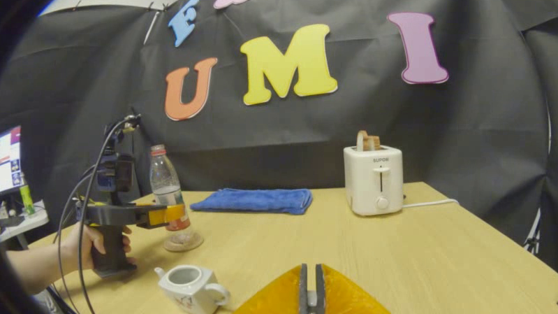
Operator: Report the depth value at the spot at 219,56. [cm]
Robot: 88.4 cm
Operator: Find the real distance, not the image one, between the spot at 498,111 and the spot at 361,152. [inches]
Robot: 19.9 in
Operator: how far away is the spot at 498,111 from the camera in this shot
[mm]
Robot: 423 mm
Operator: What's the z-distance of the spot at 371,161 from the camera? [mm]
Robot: 452 mm
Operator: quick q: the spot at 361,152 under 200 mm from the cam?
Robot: no
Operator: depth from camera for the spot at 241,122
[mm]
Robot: 841 mm
